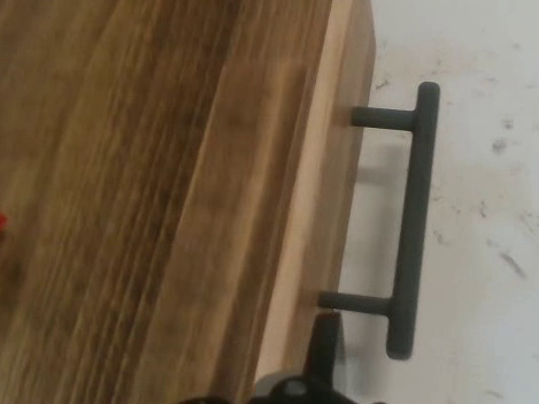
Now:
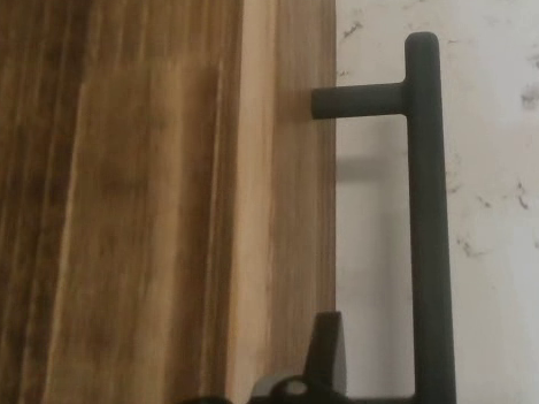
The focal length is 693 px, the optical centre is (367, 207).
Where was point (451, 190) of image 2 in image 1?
[434, 198]
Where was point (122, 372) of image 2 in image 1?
[227, 222]
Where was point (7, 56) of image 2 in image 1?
[178, 44]
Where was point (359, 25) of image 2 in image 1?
[387, 83]
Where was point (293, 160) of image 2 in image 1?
[338, 140]
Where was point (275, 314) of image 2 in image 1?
[316, 217]
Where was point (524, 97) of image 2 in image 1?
[494, 145]
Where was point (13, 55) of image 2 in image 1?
[182, 44]
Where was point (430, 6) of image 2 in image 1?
[438, 78]
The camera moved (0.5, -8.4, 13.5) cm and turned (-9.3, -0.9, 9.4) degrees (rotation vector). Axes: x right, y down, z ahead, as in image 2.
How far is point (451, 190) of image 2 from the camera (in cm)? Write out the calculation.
In image 1: (434, 198)
Lens distortion: small
With the camera's turn undone = (434, 198) rotated by (9.3, 0.9, -9.4) degrees = (434, 73)
Parallax in y = 73 - 190 = -117 px
Pixels from centre = 73 - 207 = -134 px
Depth = (focal length * move down - pixels from centre * move ahead) / parallax = (693 * (-8.4) - (-134) * 13.5) / (-117) = (-5821.2 - (-1809)) / (-117) = -4012.2 / (-117) = 34.3 cm
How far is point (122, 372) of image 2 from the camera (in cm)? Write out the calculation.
In image 1: (227, 222)
Lens distortion: small
With the camera's turn undone = (227, 222) rotated by (9.3, 0.9, -9.4) degrees = (232, 132)
Parallax in y = 132 - 372 = -240 px
Pixels from centre = 132 - 207 = -75 px
Depth = (focal length * move down - pixels from centre * move ahead) / parallax = (693 * (-8.4) - (-75) * 13.5) / (-240) = (-5821.2 - (-1012.5)) / (-240) = -4808.7 / (-240) = 20.0 cm
